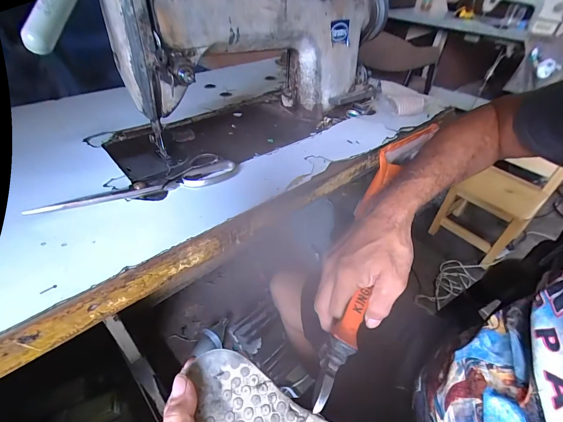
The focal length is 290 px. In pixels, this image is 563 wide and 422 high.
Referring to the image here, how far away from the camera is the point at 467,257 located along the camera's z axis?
52.96 inches

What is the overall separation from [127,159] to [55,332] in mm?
264

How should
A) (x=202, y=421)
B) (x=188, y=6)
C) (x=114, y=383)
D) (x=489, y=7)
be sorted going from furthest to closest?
(x=489, y=7) → (x=114, y=383) → (x=188, y=6) → (x=202, y=421)

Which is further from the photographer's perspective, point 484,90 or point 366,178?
point 484,90

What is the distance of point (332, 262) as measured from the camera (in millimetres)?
310

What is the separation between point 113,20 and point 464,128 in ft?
1.423

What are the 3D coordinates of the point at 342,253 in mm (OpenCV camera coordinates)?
(64, 44, 309)

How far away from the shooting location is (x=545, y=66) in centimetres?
160.5

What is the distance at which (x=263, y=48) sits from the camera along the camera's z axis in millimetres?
452

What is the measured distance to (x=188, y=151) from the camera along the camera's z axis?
478 millimetres

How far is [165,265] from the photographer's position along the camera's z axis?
313 mm

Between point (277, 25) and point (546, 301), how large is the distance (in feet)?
1.496

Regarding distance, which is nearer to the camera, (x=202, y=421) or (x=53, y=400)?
(x=202, y=421)

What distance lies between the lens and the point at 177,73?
1.216 ft

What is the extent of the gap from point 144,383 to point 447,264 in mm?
1240

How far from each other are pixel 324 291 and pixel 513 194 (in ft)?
4.006

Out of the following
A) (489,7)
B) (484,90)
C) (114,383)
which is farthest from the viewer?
(484,90)

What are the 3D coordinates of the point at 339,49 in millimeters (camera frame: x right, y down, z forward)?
(104, -288, 526)

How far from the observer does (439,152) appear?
35.0 cm

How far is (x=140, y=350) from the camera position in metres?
0.868

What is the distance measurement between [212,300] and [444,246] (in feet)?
3.446

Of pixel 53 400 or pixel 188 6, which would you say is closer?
pixel 188 6

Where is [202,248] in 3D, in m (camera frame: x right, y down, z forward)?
(-0.091, 0.043, 0.337)
